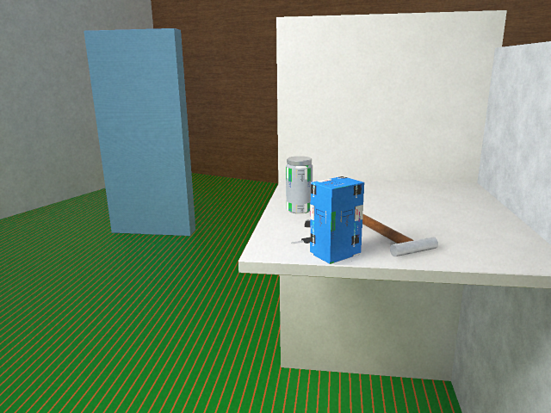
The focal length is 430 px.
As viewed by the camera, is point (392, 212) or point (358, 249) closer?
point (358, 249)

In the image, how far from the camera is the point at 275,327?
7.098 ft

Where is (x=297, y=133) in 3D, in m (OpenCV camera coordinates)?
(0.079, -0.261, 1.558)

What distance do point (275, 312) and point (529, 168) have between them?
4.927 ft

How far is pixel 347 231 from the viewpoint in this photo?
0.915 m

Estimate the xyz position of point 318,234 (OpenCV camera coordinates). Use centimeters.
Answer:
(9.1, 6.0, 92.6)

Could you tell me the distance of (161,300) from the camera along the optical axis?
242.8 cm

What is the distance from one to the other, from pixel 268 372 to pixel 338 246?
1.134m

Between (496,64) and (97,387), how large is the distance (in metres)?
1.895

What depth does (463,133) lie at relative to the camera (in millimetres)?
1479

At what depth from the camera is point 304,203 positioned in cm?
121.2

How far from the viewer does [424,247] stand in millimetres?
955

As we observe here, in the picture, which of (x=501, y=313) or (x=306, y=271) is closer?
(x=306, y=271)

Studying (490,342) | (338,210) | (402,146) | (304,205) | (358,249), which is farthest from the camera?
(402,146)

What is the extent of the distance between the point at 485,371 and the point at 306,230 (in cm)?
80.6

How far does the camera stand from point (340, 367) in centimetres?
183.3

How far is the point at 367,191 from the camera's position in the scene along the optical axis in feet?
4.710
